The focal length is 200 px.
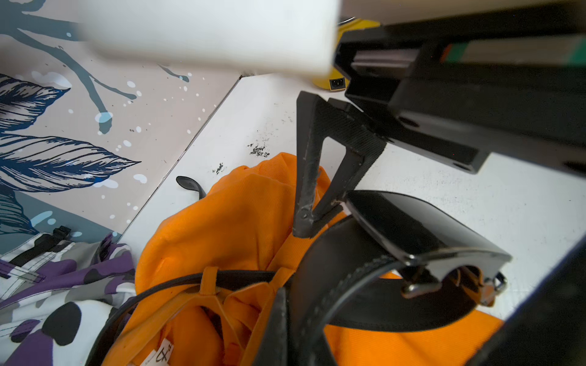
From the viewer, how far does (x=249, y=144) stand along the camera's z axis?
17.76 inches

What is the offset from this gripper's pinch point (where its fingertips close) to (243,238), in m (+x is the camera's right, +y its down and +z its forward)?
(-0.049, 0.006, 0.115)

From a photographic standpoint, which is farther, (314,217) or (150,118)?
(150,118)

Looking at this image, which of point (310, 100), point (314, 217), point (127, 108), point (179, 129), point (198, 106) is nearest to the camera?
point (310, 100)

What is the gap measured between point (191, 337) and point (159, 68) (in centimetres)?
53.6

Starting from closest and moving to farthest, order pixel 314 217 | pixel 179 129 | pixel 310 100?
pixel 310 100
pixel 314 217
pixel 179 129

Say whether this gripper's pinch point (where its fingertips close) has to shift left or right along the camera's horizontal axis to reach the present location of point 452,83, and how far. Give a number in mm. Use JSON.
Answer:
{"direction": "right", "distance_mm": 44}

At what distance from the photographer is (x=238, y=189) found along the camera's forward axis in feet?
0.642

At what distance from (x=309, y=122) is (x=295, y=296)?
74 millimetres

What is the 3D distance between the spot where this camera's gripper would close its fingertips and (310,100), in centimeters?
8.8

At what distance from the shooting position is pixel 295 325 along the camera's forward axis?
0.219 ft

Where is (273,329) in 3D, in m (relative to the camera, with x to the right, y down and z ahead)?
(-0.006, 0.047, 0.069)

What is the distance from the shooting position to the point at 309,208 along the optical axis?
0.121 meters

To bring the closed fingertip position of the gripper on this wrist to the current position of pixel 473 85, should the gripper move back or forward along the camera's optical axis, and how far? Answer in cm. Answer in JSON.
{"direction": "back", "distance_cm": 4.3}

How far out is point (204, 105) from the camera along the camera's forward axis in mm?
603

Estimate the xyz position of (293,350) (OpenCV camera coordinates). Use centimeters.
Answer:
(0.0, 4.9, 6.2)

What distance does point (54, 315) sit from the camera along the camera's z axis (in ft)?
0.698

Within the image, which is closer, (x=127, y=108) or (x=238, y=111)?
(x=127, y=108)

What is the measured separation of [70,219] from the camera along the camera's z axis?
383mm

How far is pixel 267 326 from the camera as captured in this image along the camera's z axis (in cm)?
7.1

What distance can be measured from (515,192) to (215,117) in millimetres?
602

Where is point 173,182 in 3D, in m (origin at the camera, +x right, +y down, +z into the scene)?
(-0.265, 0.008, 0.463)

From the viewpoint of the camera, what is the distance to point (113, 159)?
434mm

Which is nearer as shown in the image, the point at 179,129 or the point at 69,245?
the point at 69,245

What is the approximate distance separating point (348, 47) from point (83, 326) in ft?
1.078

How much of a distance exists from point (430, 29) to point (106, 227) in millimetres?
580

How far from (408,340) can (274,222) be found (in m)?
0.151
